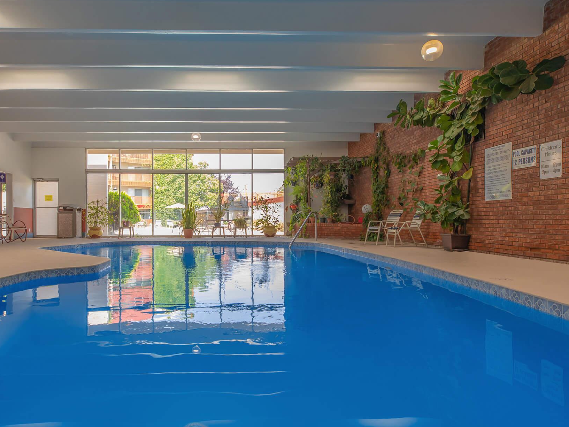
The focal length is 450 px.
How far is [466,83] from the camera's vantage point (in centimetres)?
838

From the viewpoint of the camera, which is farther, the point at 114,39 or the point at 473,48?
the point at 473,48

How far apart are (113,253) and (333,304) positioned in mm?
6718

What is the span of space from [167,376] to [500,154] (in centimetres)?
673

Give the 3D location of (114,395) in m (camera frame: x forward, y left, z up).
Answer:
(1.92, 0.76, -0.81)

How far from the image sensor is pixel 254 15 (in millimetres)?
5568

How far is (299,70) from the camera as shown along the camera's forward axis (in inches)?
319

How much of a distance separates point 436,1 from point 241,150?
922 centimetres

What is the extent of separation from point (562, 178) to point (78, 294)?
5986 mm

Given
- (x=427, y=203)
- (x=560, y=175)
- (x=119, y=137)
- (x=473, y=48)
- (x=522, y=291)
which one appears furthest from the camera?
(x=119, y=137)

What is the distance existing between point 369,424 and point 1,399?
1.57 meters

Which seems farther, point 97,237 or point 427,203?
point 97,237

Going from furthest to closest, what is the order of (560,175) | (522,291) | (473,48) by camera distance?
1. (473,48)
2. (560,175)
3. (522,291)

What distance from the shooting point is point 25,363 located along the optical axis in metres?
2.30

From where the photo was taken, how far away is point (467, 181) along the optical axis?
27.7 feet

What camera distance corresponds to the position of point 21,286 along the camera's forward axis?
4.59m

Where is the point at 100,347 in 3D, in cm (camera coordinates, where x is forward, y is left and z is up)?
(261, 112, -81)

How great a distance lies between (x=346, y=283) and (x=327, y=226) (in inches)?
292

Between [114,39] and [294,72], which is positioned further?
[294,72]

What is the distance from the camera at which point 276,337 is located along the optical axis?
9.66 ft

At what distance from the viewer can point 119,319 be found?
10.9 ft

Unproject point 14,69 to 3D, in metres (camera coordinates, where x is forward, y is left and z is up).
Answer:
(7.45, 4.69, 2.51)

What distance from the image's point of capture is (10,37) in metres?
6.19
